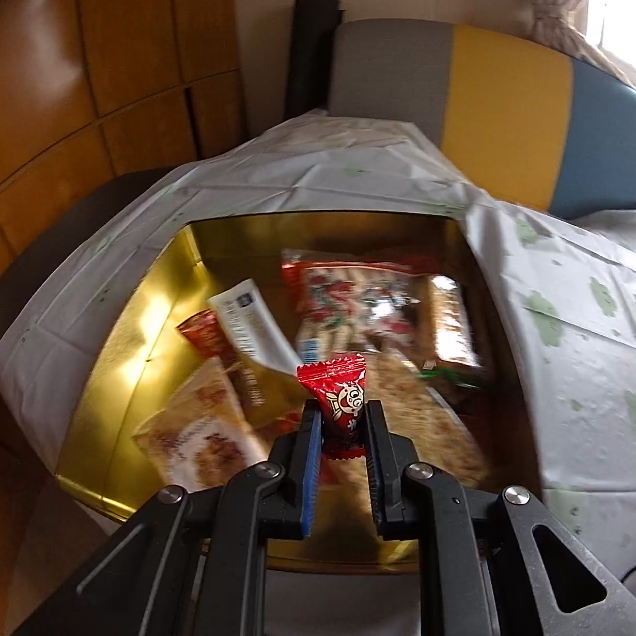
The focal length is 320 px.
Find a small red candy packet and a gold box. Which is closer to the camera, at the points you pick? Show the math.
Small red candy packet: at (336, 383), depth ≈ 11.8 cm
Gold box: at (146, 359), depth ≈ 23.5 cm
Compare the depths: 11.8 < 23.5
Closer: small red candy packet
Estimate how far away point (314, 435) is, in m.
0.094
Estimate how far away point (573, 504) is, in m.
0.146
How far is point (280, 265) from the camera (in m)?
0.307
